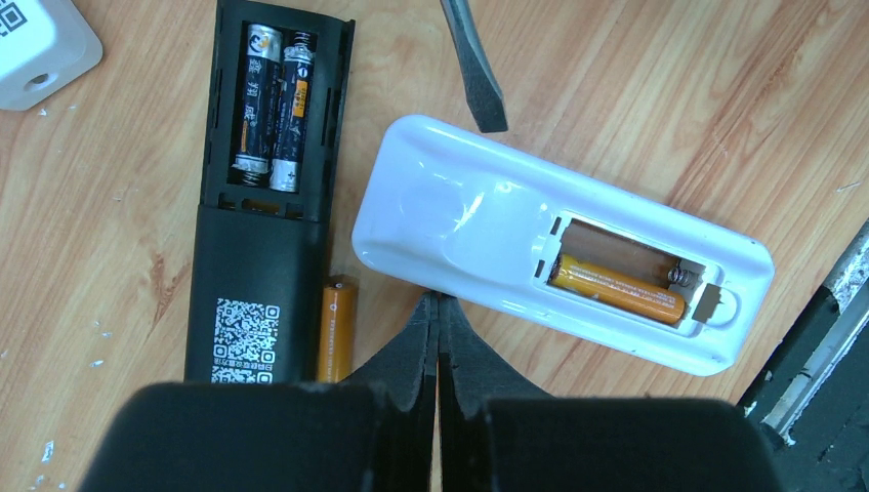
### In the picture, is the loose battery further left or further right than the white remote?
Left.

### From what you can see, is the white remote narrow enough to fit between fingers opened to 4 inches?
Yes.

### With respect to the picture, does the white remote head down or up to reach the loose battery?
Down.

